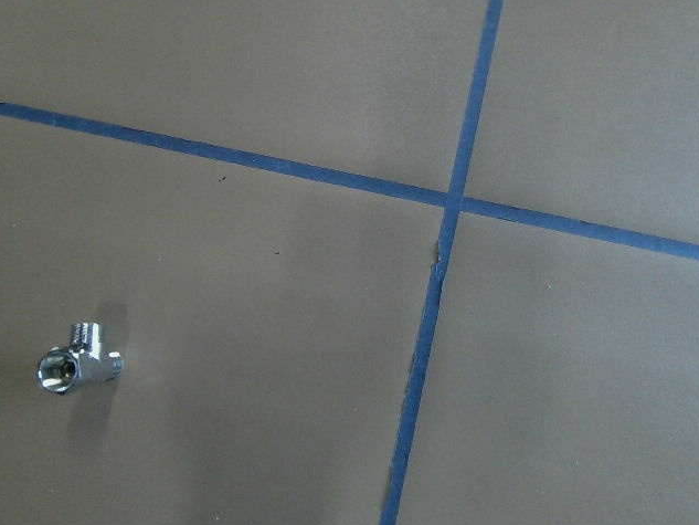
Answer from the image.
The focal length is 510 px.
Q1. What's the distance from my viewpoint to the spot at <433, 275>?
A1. about 0.344 meters

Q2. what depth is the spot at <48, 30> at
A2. about 0.375 meters

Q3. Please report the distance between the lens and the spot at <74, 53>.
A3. about 0.372 meters

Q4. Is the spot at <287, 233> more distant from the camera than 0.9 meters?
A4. no

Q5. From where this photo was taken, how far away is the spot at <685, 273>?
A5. about 0.338 meters

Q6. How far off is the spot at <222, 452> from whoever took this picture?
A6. about 0.334 meters

